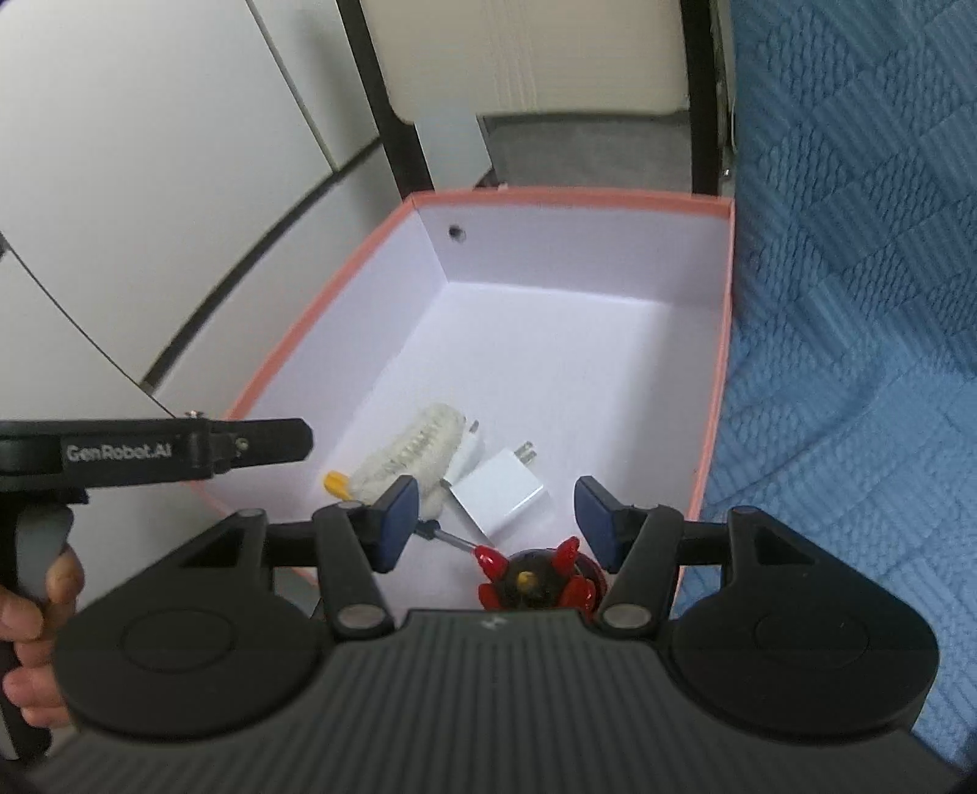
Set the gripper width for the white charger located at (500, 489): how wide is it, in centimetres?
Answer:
About 5.4 cm.
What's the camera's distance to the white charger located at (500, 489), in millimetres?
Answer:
About 311 mm.
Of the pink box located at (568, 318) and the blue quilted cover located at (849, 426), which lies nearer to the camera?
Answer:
The blue quilted cover.
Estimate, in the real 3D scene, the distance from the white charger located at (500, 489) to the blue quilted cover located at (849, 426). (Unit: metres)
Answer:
About 0.285 m.
